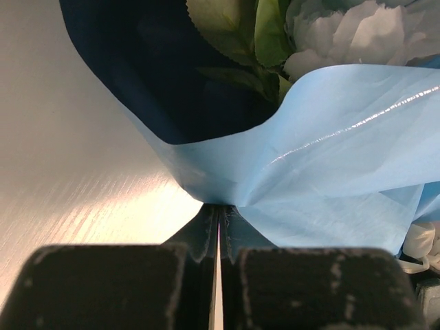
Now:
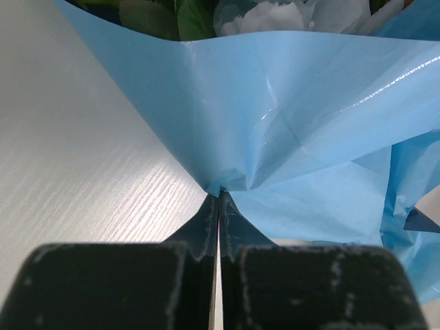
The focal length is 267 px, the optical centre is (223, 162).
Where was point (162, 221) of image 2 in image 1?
[107, 231]
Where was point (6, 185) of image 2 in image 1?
out of view
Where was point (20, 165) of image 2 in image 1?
out of view
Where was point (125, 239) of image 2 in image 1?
hidden
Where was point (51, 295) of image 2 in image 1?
on the gripper
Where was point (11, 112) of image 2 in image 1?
out of view
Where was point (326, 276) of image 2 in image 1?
on the gripper
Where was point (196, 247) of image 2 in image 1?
on the gripper
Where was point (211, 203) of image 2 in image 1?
on the gripper
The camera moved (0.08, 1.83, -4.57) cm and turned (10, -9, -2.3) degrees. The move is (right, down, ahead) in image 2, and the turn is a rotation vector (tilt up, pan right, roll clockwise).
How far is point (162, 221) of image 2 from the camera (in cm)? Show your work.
In image 1: (107, 231)
Lens distortion: small
Without the rotation = (107, 231) rotated by (-10, 9, 2.3) degrees = (145, 274)
Parallax in y = 274 − 221 = 53 px
Pixels from centre = 274 − 162 = 112 px
Depth = (focal length × move down − pixels from centre × move ahead) / parallax = (267 × 1.83 − 112 × (-4.57)) / 53 = (488.61 − (-511.84)) / 53 = 1000.45 / 53 = 18.9 cm
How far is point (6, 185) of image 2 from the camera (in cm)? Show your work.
In image 1: out of view, so can't triangulate
Depth ≈ 14.0 cm
